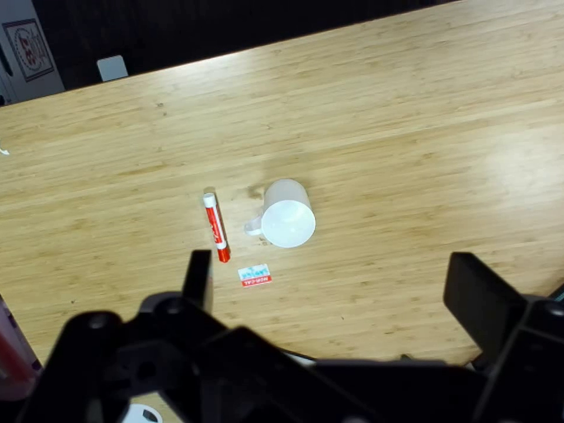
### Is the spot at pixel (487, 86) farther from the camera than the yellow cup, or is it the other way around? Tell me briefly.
I can't find the yellow cup in this picture.

